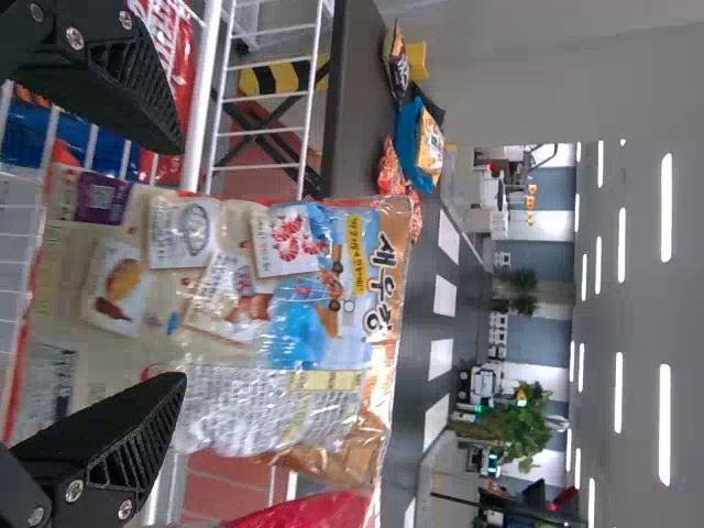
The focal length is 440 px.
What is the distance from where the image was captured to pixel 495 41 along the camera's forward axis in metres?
1.438

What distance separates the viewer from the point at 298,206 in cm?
22.1

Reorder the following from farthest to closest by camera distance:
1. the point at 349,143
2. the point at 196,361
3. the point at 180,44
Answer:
1. the point at 349,143
2. the point at 180,44
3. the point at 196,361

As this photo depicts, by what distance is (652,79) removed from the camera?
1.484 m

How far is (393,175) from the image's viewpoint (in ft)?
4.251

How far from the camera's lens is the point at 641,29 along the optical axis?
1.265 meters

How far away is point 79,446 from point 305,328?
0.383ft

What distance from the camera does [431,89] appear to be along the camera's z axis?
1.675 meters

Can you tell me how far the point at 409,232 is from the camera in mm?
243

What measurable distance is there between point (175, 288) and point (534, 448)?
791.5cm

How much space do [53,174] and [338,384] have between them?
175 mm

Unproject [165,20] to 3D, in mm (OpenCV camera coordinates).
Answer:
(-142, -179, 318)

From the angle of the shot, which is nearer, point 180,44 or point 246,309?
point 246,309

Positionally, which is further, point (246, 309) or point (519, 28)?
point (519, 28)

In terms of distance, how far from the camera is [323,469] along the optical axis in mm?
233

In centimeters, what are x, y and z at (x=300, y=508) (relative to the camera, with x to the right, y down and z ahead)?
(-3.1, 13.7, 23.7)

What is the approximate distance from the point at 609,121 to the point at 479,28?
0.747 meters

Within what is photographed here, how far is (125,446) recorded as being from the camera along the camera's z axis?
110mm

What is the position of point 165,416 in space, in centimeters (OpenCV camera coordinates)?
(-5.9, 4.8, 13.4)

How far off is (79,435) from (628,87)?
1.897 m

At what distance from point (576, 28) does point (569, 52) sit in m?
0.076

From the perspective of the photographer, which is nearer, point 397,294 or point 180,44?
point 397,294

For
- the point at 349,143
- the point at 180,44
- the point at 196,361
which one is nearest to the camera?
the point at 196,361
